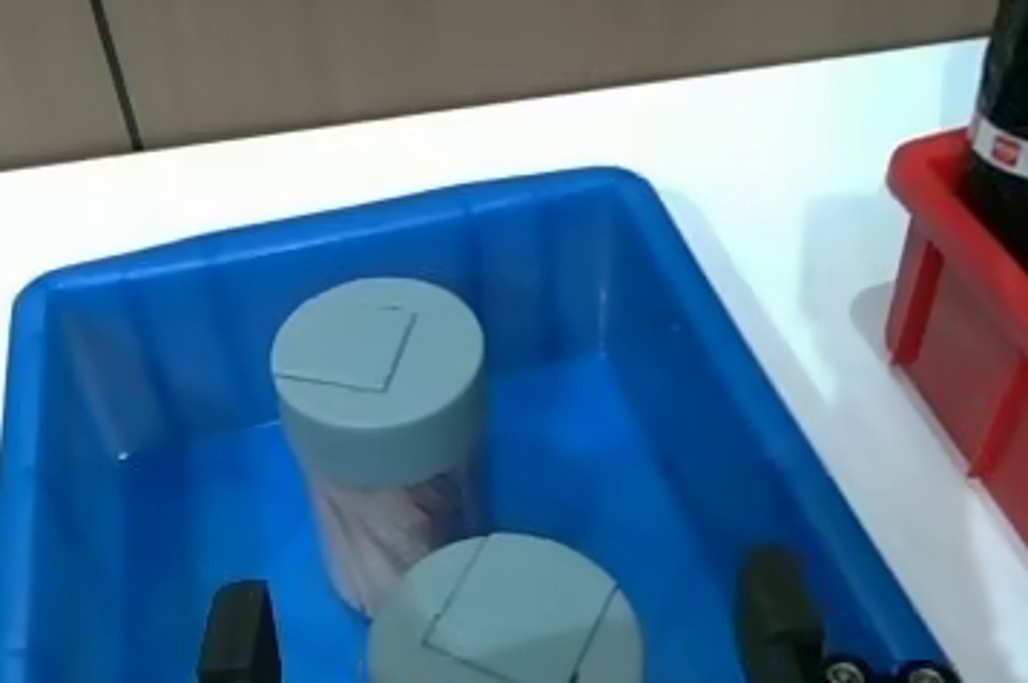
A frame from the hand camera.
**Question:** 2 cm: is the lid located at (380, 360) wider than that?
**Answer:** Yes.

